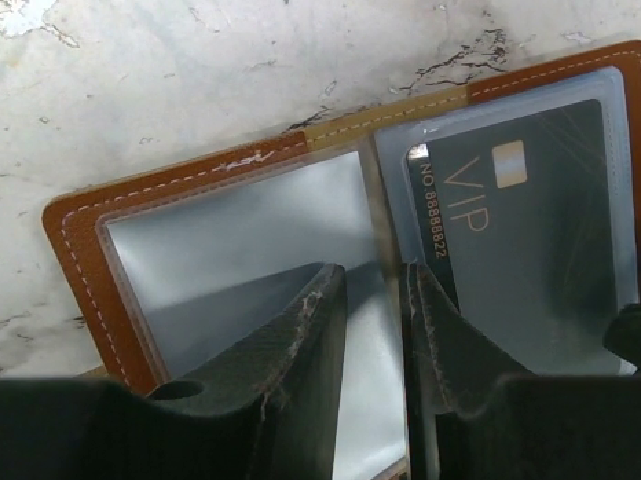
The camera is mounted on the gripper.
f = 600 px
(1) If this photo were mirrored side-to-side, on which side of centre would the brown card holder at (76, 215) be: left or right?
Solution: Right.
(2) Which side edge, left or right, could the brown card holder at (76, 215) reach with the shorter sideways trip?
Solution: Left.
(3) For someone facing the lens head-on, which arm, right or left, would have to reach across their body to touch the wallet at (486, 180)?
Solution: Right.
